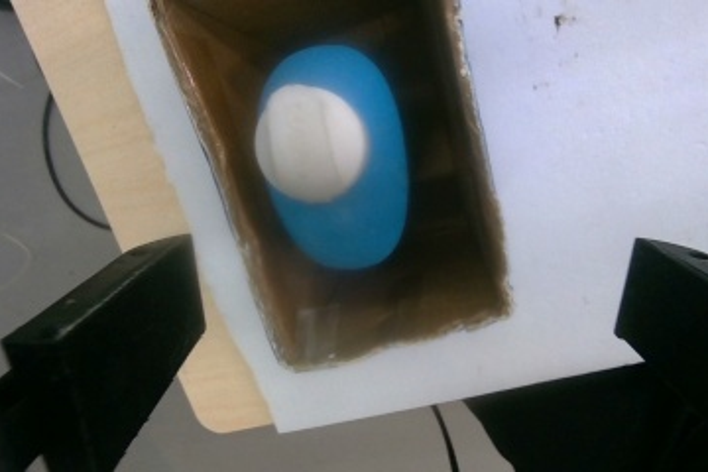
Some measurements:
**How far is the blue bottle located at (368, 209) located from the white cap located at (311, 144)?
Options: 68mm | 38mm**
38mm

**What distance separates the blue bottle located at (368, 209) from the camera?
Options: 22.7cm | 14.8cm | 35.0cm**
14.8cm

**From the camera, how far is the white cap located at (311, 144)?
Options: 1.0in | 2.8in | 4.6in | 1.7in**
4.6in

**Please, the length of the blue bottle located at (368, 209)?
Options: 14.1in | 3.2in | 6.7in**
3.2in

